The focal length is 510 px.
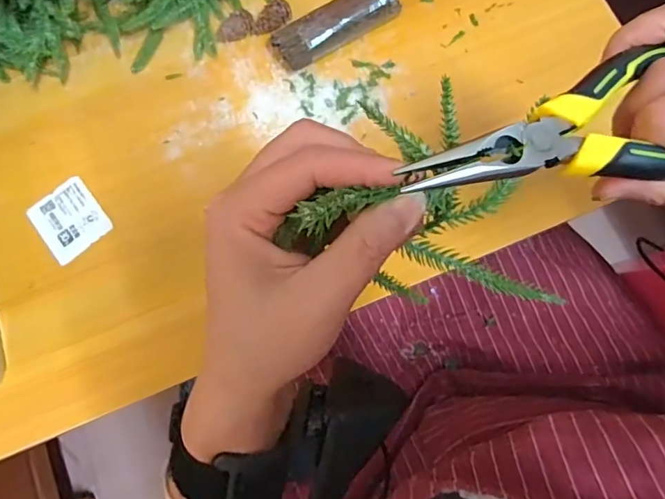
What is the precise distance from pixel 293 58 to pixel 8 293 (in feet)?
0.944

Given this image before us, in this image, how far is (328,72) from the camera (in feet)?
1.402

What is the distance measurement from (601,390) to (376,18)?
1.160 ft

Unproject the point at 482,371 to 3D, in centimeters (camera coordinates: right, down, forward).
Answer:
(12.7, 10.0, 43.8)

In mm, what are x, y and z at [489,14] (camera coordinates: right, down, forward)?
(141, -210, 427)

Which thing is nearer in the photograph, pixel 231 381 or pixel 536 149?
pixel 536 149

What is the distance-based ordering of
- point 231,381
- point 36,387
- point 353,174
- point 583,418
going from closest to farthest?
point 353,174 → point 231,381 → point 583,418 → point 36,387

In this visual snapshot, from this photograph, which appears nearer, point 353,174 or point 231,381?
point 353,174

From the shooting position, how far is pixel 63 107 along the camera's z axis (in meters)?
0.447

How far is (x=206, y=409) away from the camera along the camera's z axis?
0.714 feet

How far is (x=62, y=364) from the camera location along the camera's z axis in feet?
1.332

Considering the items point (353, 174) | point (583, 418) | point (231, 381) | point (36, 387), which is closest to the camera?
point (353, 174)

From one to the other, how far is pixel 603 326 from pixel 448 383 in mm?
138

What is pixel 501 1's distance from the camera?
429 millimetres

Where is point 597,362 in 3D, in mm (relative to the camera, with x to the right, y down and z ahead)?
(215, 89, 416)

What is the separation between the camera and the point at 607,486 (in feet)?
0.784

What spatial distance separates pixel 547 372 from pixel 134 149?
1.272 feet

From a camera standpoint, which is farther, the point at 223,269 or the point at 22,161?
the point at 22,161

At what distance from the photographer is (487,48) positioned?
421 mm

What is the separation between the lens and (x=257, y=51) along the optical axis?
43.7 centimetres

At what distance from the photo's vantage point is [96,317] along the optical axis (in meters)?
0.415

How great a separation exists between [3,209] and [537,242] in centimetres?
45.5

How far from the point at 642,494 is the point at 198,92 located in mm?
405
